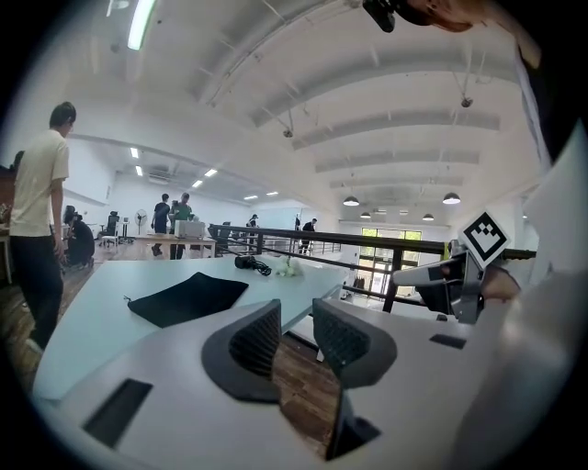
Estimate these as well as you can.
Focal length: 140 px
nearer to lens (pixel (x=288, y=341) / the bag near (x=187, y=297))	the bag near (x=187, y=297)
